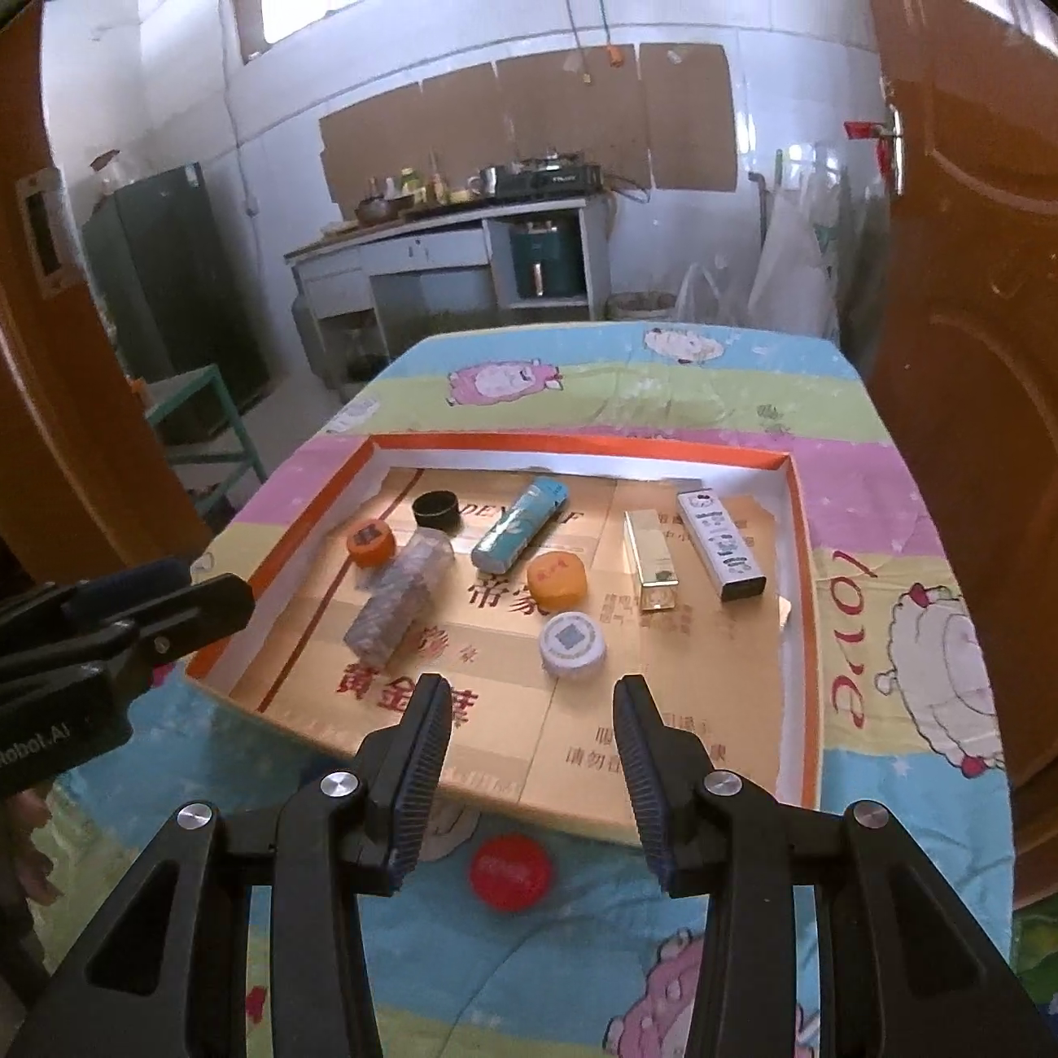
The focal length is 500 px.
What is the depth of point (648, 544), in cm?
25.1
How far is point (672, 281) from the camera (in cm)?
172.6
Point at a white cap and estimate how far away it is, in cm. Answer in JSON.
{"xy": [572, 644], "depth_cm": 22.1}
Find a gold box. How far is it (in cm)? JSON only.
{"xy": [649, 561], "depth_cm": 24.3}
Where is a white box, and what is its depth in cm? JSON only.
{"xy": [721, 544], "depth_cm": 25.4}
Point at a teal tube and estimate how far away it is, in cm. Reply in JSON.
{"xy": [519, 526], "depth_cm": 28.4}
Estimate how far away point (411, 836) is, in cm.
7.6
